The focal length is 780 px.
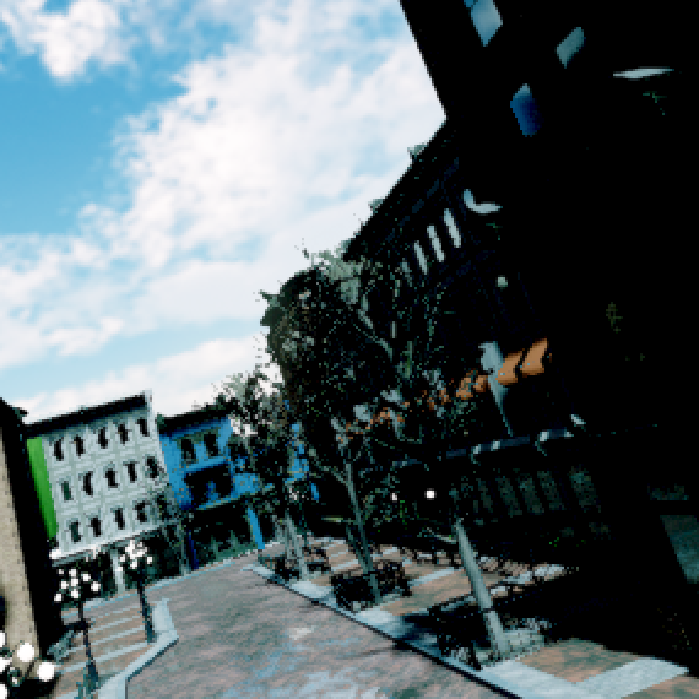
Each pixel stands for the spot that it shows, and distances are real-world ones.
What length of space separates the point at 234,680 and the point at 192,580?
32.6 meters

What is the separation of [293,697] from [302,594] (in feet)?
47.0

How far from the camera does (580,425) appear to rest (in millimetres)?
15135

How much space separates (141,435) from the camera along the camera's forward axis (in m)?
61.0

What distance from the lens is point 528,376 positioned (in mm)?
23718

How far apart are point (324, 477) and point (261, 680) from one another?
7.78 metres

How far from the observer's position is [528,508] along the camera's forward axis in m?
28.7

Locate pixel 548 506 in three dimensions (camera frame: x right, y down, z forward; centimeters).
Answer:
(597, 462, 2731)

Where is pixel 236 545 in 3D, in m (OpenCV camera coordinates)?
(-8.92, 13.99, 60.90)

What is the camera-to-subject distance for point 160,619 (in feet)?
127

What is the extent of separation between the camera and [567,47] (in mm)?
13025

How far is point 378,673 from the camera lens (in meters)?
20.3

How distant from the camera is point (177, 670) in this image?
26830 millimetres

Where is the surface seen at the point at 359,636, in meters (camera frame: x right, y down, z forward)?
(-0.01, 7.96, 24.64)

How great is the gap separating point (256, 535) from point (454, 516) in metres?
44.2

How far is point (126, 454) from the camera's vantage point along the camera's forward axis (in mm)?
60257
